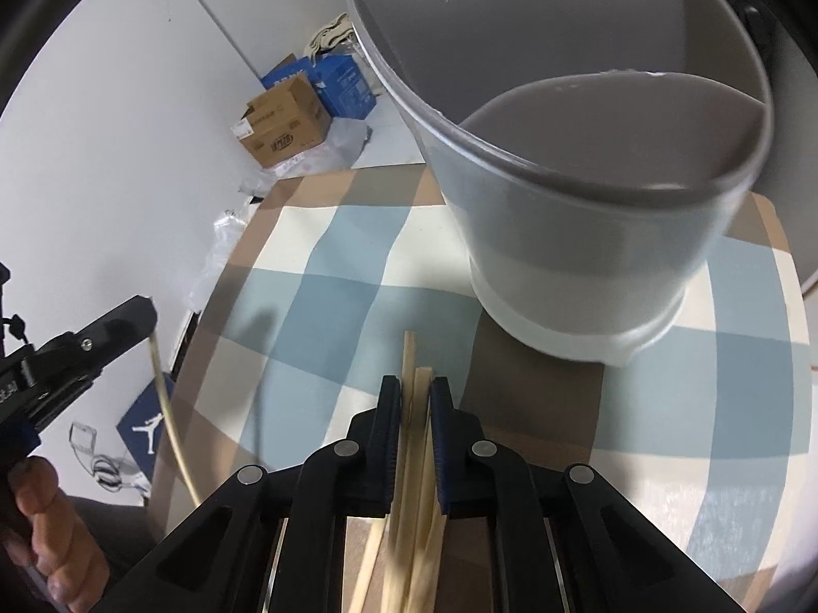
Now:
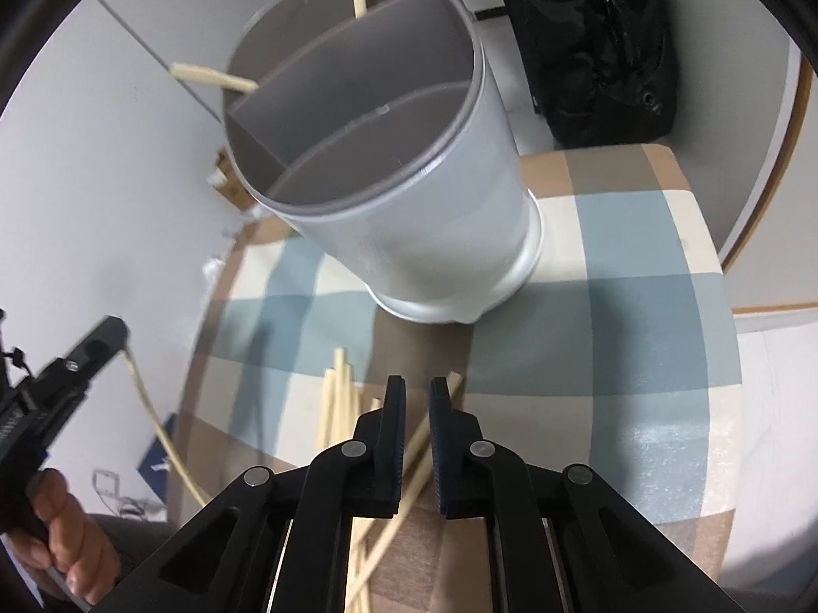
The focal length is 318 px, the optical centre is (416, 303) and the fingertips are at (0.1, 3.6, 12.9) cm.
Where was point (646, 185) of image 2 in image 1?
[759, 239]
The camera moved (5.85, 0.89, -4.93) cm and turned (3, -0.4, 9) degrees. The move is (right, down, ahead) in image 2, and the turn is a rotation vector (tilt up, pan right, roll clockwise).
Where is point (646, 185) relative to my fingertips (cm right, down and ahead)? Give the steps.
Same point in image 1: (759, 239)
Lens distortion: too large to triangulate
Estimated depth: about 15.7 cm
Right of the camera: about 15.1 cm
Down from the camera: about -7.8 cm
From the fingertips = (right, down, depth) - fingertips = (15.1, -7.8, 15.7) - (0.1, 3.6, 12.9) = (15.0, -11.4, 2.8) cm
Is that point where the fingertips would close? no
